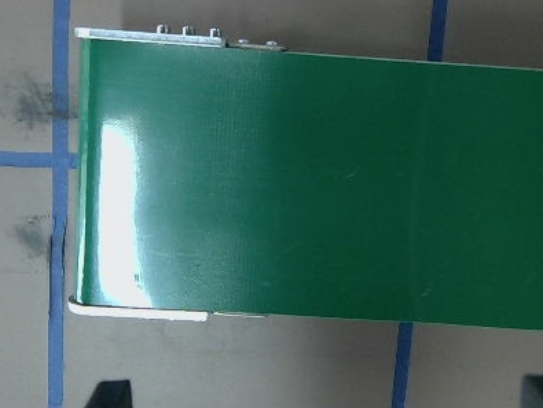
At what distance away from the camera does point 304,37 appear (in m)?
0.41

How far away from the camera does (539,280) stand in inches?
14.69

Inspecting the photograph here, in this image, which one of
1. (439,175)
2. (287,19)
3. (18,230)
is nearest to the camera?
(439,175)

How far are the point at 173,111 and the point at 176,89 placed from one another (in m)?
0.01

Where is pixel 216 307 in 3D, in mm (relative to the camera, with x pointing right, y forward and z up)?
(-32, 373, -59)

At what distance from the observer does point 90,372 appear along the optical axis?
1.490ft

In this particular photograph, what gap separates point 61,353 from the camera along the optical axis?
0.45 m

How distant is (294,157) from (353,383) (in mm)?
190

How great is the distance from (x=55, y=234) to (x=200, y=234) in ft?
0.41

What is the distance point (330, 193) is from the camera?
0.36 metres

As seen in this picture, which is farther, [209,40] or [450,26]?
[450,26]

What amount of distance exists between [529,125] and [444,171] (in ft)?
0.18

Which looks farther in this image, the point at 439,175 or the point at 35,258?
the point at 35,258

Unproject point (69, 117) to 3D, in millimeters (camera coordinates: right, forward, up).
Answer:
(-133, 416, 57)

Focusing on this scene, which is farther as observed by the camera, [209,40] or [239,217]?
[239,217]

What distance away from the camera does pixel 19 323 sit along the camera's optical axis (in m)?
0.45

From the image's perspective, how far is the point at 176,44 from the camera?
33.9 centimetres

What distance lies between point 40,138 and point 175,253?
5.20 inches

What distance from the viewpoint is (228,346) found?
0.45 meters

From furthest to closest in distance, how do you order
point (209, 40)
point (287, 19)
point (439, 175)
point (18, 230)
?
1. point (18, 230)
2. point (287, 19)
3. point (439, 175)
4. point (209, 40)

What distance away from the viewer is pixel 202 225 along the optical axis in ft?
1.19

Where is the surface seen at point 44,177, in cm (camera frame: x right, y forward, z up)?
(-15.1, 42.4, 1.8)

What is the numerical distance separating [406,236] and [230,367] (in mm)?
168
